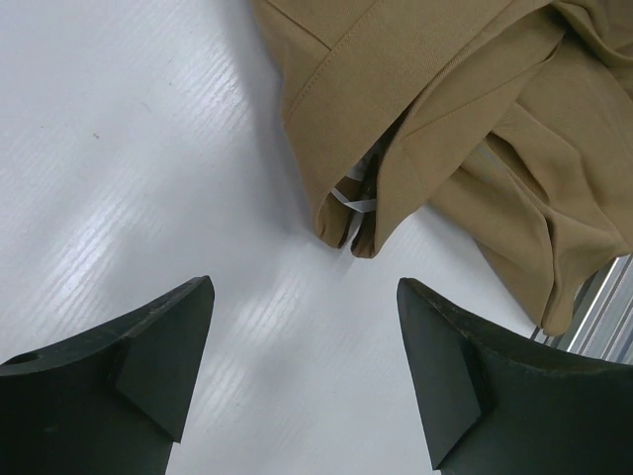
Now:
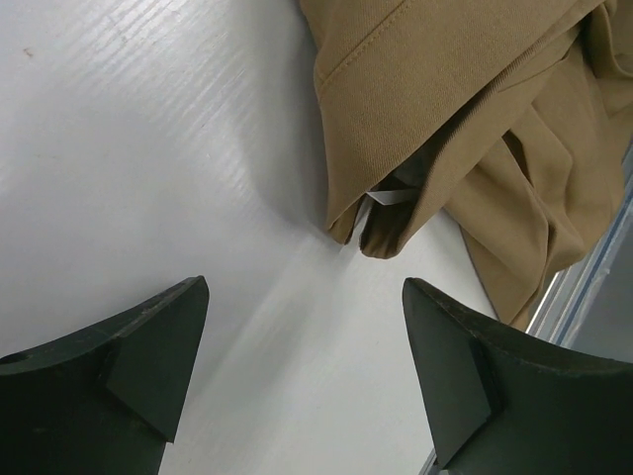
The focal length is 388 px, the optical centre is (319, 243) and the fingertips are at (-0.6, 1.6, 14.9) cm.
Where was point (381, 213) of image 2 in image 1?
[367, 220]
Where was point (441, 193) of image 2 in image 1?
[409, 197]
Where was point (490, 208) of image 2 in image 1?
[484, 208]
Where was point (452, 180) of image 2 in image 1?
[426, 186]
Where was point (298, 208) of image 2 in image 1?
[295, 220]
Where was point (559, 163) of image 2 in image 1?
[562, 158]
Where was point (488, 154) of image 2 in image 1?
[468, 159]
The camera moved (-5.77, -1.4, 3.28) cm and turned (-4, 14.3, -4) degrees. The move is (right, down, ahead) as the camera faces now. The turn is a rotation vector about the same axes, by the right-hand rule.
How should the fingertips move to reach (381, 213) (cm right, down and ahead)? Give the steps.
Same point in image 1: (367, 220)
Lens distortion: small
Corrected for the turn = (367, 220) rotated by (4, -14.3, 4) degrees = (272, 193)
Parallax in x = 272 - 381 = -109 px
Pixels from centre = 272 - 319 = -47 px
Depth = (focal length * move right - pixels from centre * move ahead) / parallax = (388 * (-5.77) - (-47) * 3.28) / (-109) = (-2238.76 - (-154.16)) / (-109) = -2084.6 / (-109) = 19.1 cm
Right of the camera = (x - centre x) * depth / focal length = (381 - 319) * 19.1 / 388 = 3.1 cm
Down from the camera = (y - centre y) * depth / focal length = (213 - 243) * 19.1 / 388 = -1.5 cm
Offset = (right, down, depth) - fingertips = (3.1, -1.5, 19.1) - (-0.6, 1.6, 14.9) = (3.7, -3.1, 4.2) cm
Between the fingers? no
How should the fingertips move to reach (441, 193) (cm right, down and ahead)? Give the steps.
Same point in image 1: (409, 197)
Lens distortion: small
Corrected for the turn = (409, 197) rotated by (4, -14.3, 4) degrees = (315, 174)
Parallax in x = 315 - 441 = -126 px
Pixels from centre = 315 - 319 = -4 px
Depth = (focal length * move right - pixels from centre * move ahead) / parallax = (388 * (-5.77) - (-4) * 3.28) / (-126) = (-2238.76 - (-13.12)) / (-126) = -2225.64 / (-126) = 17.7 cm
Right of the camera = (x - centre x) * depth / focal length = (441 - 319) * 17.7 / 388 = 5.6 cm
Down from the camera = (y - centre y) * depth / focal length = (193 - 243) * 17.7 / 388 = -2.3 cm
Offset = (right, down, depth) - fingertips = (5.6, -2.3, 17.7) - (-0.6, 1.6, 14.9) = (6.2, -3.9, 2.8) cm
Between the fingers? no
